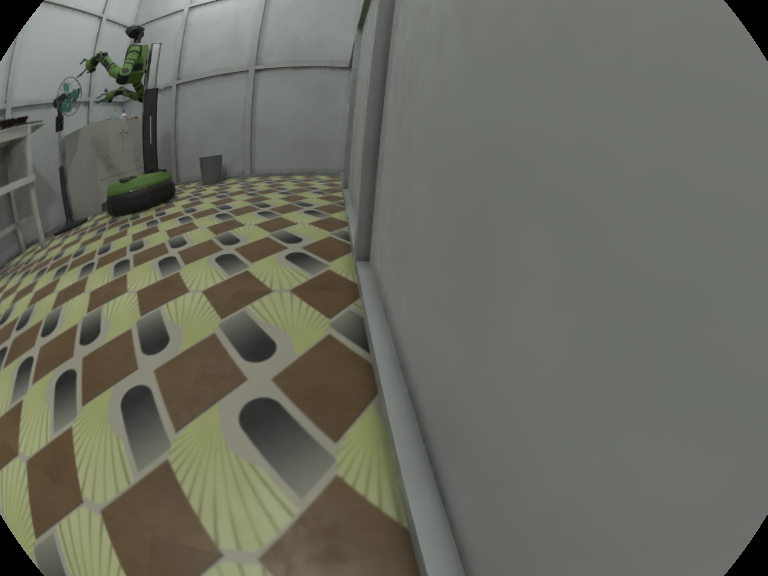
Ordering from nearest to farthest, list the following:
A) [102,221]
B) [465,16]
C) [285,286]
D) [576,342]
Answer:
1. [576,342]
2. [465,16]
3. [285,286]
4. [102,221]

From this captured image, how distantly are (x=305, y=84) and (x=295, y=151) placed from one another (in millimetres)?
698

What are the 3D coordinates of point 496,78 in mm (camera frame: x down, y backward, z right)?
(-138, -128, 74)

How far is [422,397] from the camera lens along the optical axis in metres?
0.289

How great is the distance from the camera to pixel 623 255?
0.228ft

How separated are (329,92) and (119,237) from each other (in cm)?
217.6

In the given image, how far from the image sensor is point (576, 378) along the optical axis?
0.090 metres

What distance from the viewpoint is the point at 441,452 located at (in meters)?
0.227

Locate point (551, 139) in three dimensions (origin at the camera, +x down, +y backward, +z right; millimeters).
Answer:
(-71, -98, 81)

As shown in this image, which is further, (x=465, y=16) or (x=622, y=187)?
(x=465, y=16)

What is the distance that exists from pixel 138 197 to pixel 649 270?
2.076 m

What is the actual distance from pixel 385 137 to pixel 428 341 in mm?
413

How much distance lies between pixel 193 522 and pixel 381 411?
0.964 ft

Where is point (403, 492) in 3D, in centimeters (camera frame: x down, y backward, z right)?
(21.9, -22.9, 2.1)

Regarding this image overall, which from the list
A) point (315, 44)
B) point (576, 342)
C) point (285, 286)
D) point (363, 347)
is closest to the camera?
point (576, 342)

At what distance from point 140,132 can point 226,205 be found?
1875mm

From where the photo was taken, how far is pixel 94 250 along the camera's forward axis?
0.698m

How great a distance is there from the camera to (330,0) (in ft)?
4.912

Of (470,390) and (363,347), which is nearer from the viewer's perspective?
(470,390)

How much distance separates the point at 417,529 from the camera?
182mm

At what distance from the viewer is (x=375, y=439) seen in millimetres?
309

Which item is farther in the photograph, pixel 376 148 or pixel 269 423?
pixel 376 148

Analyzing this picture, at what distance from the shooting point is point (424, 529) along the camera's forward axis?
182mm
